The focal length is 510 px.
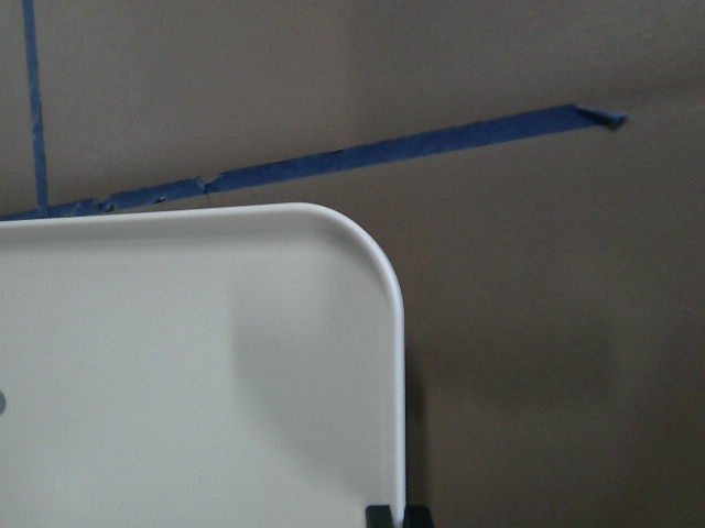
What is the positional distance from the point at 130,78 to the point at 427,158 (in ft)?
0.608

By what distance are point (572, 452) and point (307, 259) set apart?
12.8cm

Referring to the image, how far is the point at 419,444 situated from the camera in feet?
0.736

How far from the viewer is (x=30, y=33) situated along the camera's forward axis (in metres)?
0.327

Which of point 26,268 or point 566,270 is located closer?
point 566,270

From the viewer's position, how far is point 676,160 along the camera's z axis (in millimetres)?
182

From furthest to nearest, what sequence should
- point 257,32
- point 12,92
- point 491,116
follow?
point 12,92
point 257,32
point 491,116

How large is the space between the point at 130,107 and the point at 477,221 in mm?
209

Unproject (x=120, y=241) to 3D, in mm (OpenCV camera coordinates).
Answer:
(-98, -9, 214)

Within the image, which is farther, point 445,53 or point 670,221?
point 445,53

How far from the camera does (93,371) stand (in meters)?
0.218

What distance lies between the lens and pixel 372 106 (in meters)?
0.230

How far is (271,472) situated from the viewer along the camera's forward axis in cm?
19.4

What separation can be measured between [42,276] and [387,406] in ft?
0.535

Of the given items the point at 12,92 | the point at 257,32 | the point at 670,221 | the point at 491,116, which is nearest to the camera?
the point at 670,221

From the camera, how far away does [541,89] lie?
0.201 meters

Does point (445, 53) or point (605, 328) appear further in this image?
point (445, 53)

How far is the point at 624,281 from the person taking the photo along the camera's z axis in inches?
7.49

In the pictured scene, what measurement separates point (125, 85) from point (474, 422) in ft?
0.858

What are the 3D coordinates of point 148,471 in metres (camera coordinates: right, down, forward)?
(-0.084, 0.086, 0.209)

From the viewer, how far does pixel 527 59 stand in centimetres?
20.3

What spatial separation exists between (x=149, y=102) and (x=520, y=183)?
0.207m

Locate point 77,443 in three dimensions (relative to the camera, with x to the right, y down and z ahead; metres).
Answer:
(-0.119, 0.078, 0.219)
